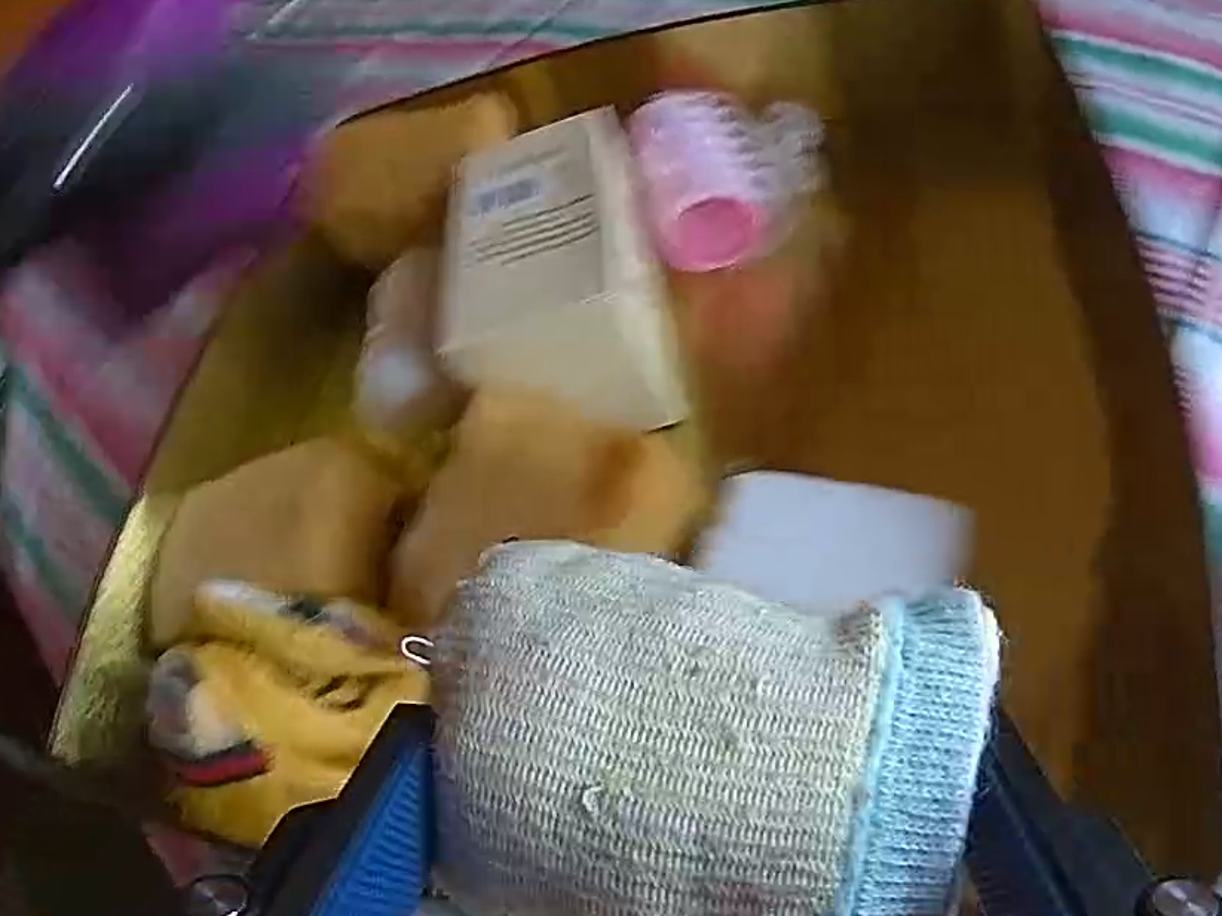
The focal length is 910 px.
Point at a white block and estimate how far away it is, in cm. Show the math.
Location: (838, 538)
Endpoints: (707, 529), (965, 569)
Span in pixels = sqrt((965 - 707)^2 + (569 - 529)^2) = 261 px
Real span ≈ 5.9 cm
Distance from the camera = focal length * real span / span in pixels = 910 * 5.9 / 261 = 20.6 cm
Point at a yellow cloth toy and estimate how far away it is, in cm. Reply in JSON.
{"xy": [273, 701], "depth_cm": 18.8}
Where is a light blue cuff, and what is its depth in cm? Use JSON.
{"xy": [924, 797], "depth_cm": 9.8}
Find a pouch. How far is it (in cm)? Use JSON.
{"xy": [170, 3], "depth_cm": 10.1}
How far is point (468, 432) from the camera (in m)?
0.227
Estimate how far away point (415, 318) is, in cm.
26.8
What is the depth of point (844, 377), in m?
0.256
